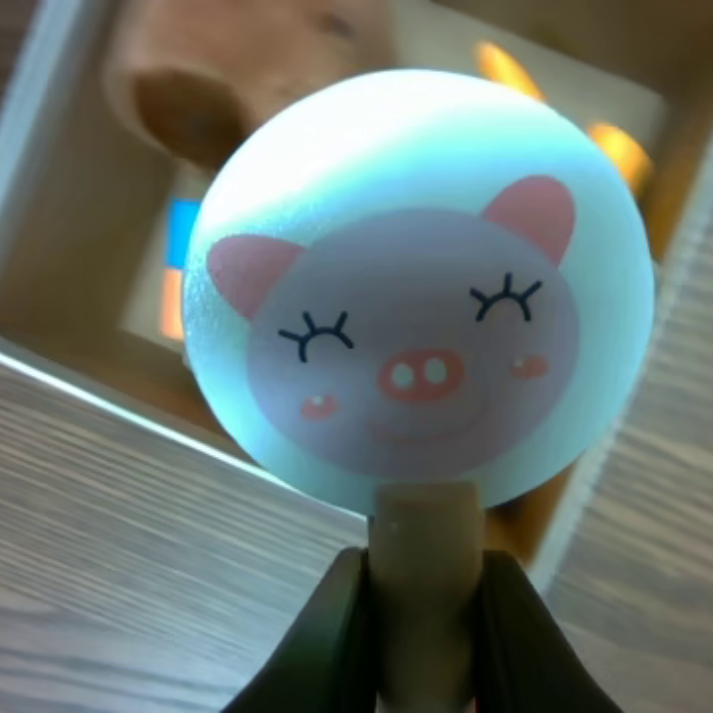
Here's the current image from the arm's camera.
1. Is the breadth of the pig-faced pellet drum smaller than 10 centimetres?
Yes
2. What's the camera depth reading for the pig-faced pellet drum? Report lengths in centimeters.
Approx. 7.5 centimetres
3. i need the depth for the box
Report lengths in centimeters.
Approx. 25.1 centimetres
